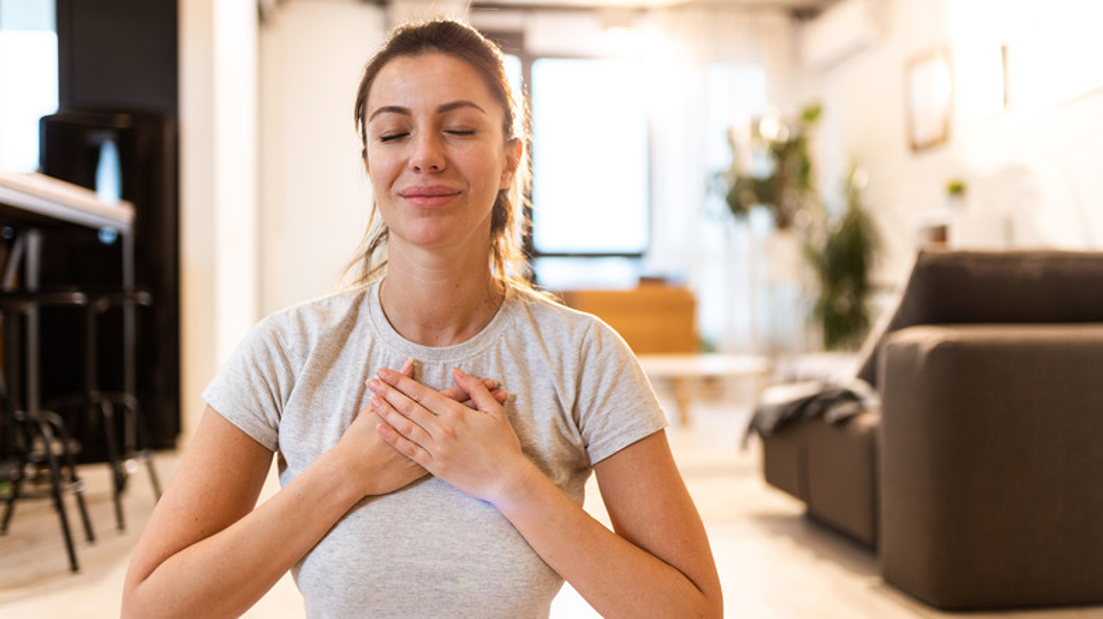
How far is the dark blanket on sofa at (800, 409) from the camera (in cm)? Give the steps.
Opposite edges: (743, 431), (878, 397)
Actual size ≈ 42.7 cm
Apparent size = √((878 - 743)² + (431 - 397)²) = 139 px
Focal length ≈ 900 px
Depth = focal length × actual size / apparent size = 900 × 42.7 / 139 = 276.5 cm
